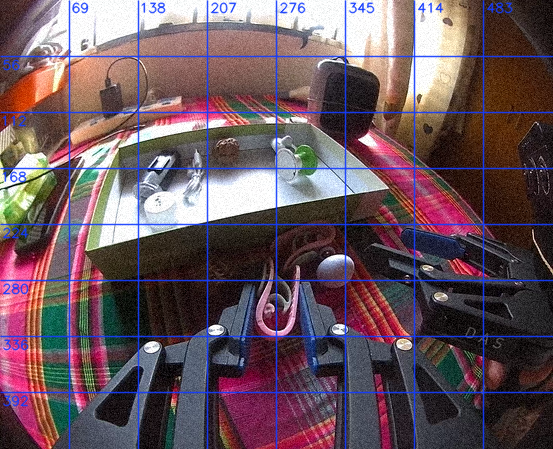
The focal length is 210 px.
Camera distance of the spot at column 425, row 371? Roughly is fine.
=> Close to 47 mm.
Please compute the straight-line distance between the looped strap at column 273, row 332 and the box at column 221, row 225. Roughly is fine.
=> roughly 66 mm
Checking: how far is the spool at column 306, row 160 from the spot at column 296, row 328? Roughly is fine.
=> Straight line: 158 mm.
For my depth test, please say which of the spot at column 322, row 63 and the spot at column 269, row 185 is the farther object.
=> the spot at column 322, row 63
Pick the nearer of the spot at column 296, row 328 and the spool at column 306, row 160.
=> The spot at column 296, row 328, it seems.
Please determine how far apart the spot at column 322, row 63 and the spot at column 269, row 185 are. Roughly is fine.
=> About 224 mm.
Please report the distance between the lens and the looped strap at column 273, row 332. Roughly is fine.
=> Looks like 101 mm.
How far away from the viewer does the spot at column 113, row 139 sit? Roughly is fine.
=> It's about 255 mm away.
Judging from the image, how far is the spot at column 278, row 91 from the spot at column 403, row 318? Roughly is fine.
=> That's roughly 619 mm.
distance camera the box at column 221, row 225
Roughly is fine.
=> It's about 121 mm away.
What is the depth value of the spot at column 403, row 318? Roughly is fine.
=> I'd estimate 129 mm.
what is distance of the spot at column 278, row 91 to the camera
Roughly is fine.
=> Maybe 514 mm.
